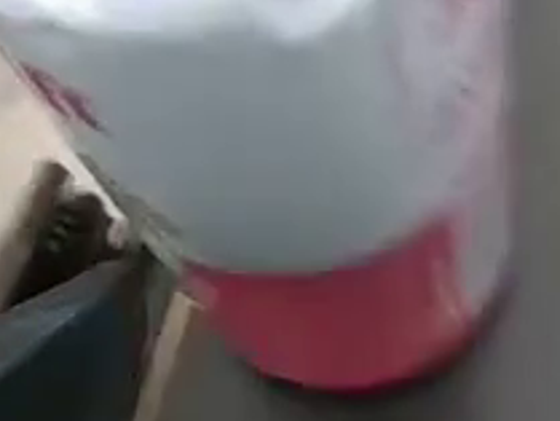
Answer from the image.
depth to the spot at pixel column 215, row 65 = 8.2 cm
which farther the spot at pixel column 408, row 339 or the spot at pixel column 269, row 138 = The spot at pixel column 408, row 339
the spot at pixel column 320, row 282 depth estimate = 12.2 cm
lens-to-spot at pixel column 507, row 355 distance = 17.1 cm
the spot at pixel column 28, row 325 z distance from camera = 8.8 cm
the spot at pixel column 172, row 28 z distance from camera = 7.9 cm
